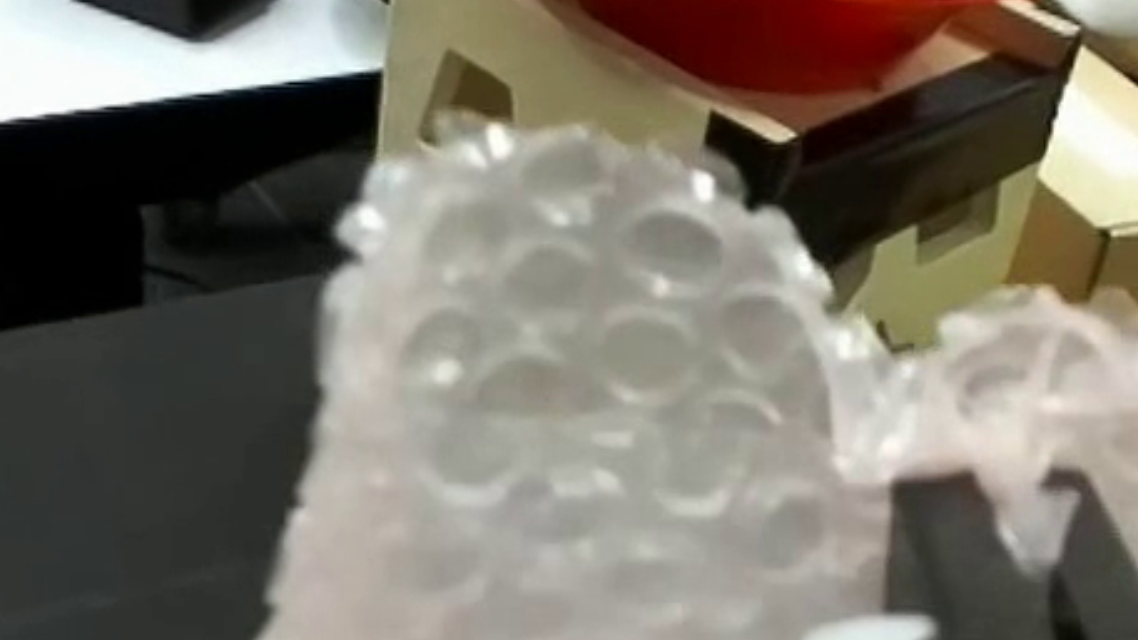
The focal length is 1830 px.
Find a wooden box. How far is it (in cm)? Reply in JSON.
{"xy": [902, 163], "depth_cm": 48.1}
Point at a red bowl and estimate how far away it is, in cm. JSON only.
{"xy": [780, 13], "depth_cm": 44.8}
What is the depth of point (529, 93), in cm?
49.1
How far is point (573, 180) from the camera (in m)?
0.173
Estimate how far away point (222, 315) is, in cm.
58.4
